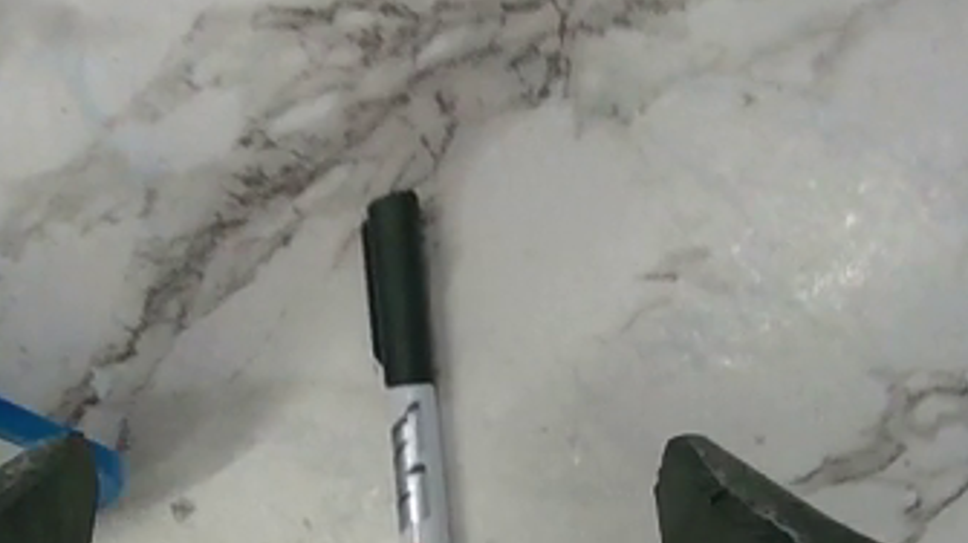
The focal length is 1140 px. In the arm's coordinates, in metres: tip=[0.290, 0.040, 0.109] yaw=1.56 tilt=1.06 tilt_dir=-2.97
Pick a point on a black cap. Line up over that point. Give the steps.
Black cap: pixel (391, 232)
Spot straight below the gripper: (536, 480)
Error right in the picture ≈ -0.028 m
Error up in the picture ≈ 0.054 m
Picture right, in the arm's axes = (cos(yaw), sin(yaw)) = (cos(1.56), sin(1.56)) = (0.011, 1.000)
Picture up, in the arm's axes = (-sin(yaw), cos(yaw)) = (-1.000, 0.011)
Move = error right · picture right + error up · picture up = -0.028 · (0.011, 1.000) + 0.054 · (-1.000, 0.011) = (-0.054, -0.027) m
Target = tip + move = (0.290, 0.040) + (-0.054, -0.027) = (0.236, 0.013) m
Distance to move = √((-0.054)² + (-0.027)²) = 0.060 m
Lined up before moving (within 0.02 m)? 0.060 ≥ 0.02, so no
